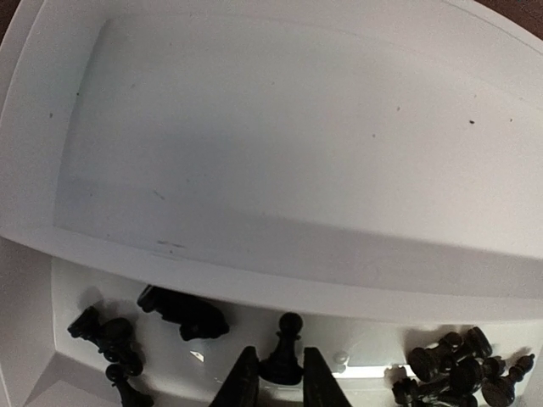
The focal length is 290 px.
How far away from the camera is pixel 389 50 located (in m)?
0.098

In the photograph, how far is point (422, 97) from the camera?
0.324 ft

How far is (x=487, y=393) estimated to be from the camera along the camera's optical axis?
95 mm

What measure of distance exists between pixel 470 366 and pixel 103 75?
201 mm

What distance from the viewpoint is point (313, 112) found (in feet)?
0.324

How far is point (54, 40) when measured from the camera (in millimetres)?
72

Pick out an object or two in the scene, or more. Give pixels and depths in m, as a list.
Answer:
- black pawn [286, 346]: 0.092 m
- white tray [255, 246]: 0.099 m

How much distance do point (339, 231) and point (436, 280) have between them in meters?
0.046

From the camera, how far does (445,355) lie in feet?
0.312

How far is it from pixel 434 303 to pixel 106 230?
0.440ft

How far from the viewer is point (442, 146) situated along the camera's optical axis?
0.326 feet

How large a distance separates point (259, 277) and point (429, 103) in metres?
0.095

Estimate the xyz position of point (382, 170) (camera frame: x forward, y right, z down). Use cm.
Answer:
(9.9, 3.8, -1.5)

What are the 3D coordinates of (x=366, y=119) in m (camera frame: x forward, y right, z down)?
(0.099, 0.033, -0.034)

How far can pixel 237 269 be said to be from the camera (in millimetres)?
99
